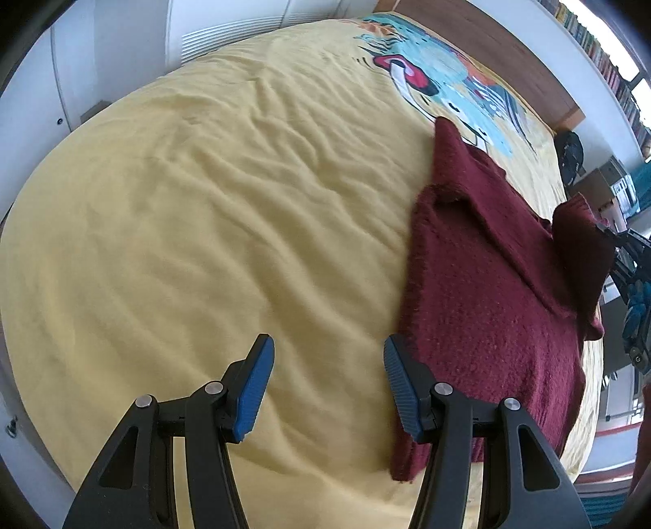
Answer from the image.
Q: I need to know: is the spot at pixel column 213, row 258 over 14 cm from the camera?
A: Yes
Q: I need to know: is the spot at pixel column 237, row 103 over 10 cm from the camera?
A: Yes
Q: I need to know: is the spot at pixel column 162, row 368 over 8 cm from the camera?
A: Yes
Q: I need to know: is the spot at pixel column 424, row 189 over 53 cm from the camera?
A: No
Q: I need to know: is the spot at pixel column 167, row 393 over 7 cm from the camera?
A: Yes
Q: I need to know: is the spot at pixel column 282, row 102 over 50 cm from the camera?
A: No
Q: Estimate the camera's range to the spot at pixel column 403, row 454. Use cm.
A: 15.7 cm.
